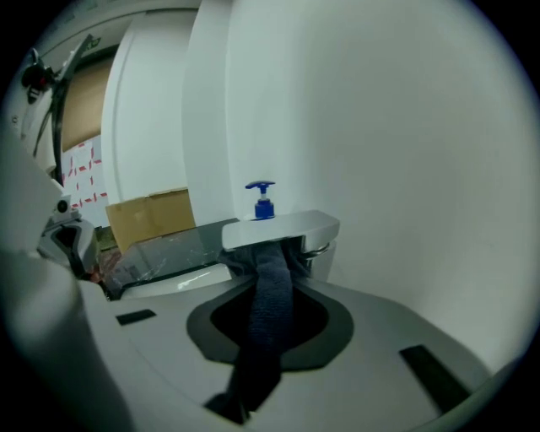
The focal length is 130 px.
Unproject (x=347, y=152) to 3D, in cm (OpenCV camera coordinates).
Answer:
(8.9, -7.1, 12.8)

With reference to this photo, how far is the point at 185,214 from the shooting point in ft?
2.595

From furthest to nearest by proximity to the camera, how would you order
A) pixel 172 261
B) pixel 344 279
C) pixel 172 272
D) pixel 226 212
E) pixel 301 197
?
pixel 226 212 > pixel 172 261 > pixel 172 272 > pixel 301 197 > pixel 344 279

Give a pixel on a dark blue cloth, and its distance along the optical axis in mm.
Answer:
[272, 290], 76 mm

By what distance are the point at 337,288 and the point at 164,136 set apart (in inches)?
41.57

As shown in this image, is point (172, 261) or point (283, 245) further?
point (172, 261)

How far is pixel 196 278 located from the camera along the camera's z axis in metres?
0.271

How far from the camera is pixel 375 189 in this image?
11.1 centimetres

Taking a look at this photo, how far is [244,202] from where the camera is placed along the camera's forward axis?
0.481m

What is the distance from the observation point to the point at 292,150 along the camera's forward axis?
0.207 metres

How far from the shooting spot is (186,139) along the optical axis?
444 millimetres

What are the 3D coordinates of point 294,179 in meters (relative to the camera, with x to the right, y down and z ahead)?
(0.042, -0.060, 0.219)

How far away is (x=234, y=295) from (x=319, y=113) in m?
0.220

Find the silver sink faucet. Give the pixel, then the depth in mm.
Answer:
(282,227), 114 mm

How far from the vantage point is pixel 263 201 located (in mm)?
186

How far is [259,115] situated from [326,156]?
0.744 ft

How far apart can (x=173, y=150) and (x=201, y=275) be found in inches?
32.23

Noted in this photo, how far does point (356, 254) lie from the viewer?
143 millimetres

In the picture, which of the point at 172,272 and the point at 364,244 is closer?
the point at 364,244
